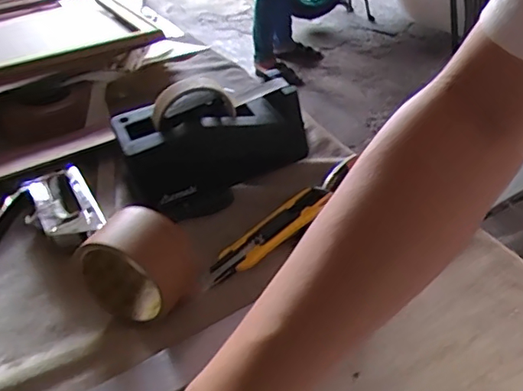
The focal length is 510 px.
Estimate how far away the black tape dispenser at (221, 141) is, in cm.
55.8
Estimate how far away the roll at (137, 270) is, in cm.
43.0
